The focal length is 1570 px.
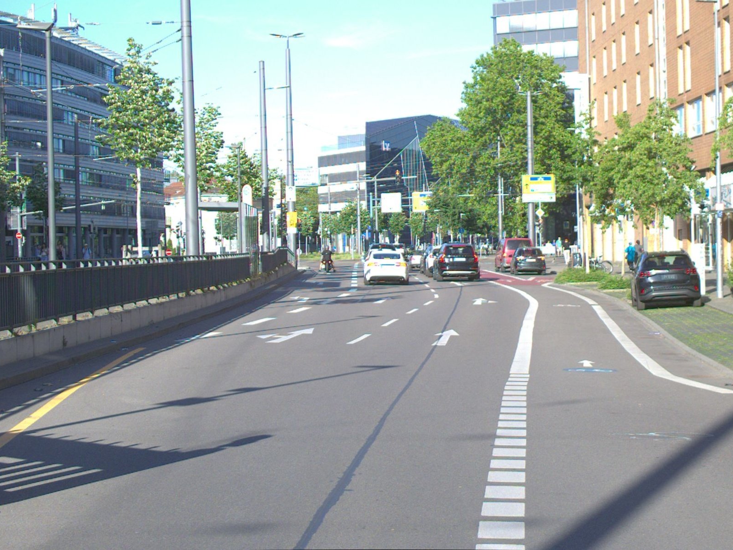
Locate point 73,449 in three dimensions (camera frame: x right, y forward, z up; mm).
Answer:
(-2290, 12266, -1354)

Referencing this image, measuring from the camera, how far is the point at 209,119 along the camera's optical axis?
135 ft

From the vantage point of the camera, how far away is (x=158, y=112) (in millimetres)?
36264

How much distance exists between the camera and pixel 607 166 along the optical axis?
220 ft

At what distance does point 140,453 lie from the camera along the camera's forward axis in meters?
12.1

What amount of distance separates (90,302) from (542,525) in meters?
16.9

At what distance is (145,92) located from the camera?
115 feet

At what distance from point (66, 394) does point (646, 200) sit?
43.0m

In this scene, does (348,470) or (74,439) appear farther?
(74,439)

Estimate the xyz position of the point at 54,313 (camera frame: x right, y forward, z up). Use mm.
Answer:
(-4456, 22429, -546)

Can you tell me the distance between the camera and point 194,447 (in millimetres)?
12503

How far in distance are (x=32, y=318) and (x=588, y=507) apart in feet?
42.5

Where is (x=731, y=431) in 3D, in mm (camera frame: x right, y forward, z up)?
(3247, 13933, -1385)

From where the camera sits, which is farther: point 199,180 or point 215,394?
point 199,180

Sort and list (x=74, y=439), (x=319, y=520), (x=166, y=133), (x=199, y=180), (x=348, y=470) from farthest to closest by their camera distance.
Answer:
(x=199, y=180) > (x=166, y=133) > (x=74, y=439) > (x=348, y=470) > (x=319, y=520)

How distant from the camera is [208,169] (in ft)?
135

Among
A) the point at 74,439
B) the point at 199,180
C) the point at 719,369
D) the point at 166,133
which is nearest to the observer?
the point at 74,439

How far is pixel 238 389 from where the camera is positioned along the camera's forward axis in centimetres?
1813

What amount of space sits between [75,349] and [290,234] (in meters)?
53.6

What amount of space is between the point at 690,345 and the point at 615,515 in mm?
19737

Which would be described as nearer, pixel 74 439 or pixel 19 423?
pixel 74 439

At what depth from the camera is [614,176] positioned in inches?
2259

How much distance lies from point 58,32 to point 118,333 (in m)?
5.31
